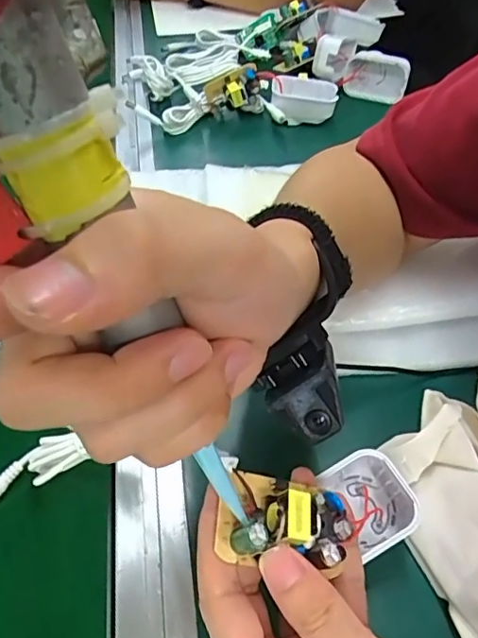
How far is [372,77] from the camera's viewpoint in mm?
640

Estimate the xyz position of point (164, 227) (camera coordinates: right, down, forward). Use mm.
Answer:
(-16, -20, 115)

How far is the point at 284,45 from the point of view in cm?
70.4

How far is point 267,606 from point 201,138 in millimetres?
475

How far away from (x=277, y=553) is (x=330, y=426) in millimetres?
55

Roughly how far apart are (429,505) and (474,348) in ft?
0.413

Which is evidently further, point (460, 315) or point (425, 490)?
point (460, 315)

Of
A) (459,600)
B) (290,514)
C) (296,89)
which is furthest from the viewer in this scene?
(296,89)

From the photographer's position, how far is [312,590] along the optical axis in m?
0.205

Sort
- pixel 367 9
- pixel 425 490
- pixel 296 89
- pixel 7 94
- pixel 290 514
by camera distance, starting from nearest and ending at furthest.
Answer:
pixel 7 94 < pixel 290 514 < pixel 425 490 < pixel 296 89 < pixel 367 9

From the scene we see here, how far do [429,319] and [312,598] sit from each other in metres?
0.223

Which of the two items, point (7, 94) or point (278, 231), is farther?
point (278, 231)

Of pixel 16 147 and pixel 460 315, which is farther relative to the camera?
pixel 460 315

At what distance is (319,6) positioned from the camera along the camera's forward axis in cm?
67.4

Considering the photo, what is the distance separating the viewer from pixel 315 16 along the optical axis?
0.674 m

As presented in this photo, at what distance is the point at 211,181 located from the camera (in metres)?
0.451

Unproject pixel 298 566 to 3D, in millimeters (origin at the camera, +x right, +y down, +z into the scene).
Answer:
(23, 97, 209)

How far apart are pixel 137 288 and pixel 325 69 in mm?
574

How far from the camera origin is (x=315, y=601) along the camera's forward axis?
20.3 centimetres

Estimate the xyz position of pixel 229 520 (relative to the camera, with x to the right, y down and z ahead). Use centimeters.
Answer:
(-0.4, 8.5, 22.5)

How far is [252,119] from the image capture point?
1.973 feet

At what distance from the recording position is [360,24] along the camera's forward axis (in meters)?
0.663

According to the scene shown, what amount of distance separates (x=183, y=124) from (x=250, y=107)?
0.079 meters
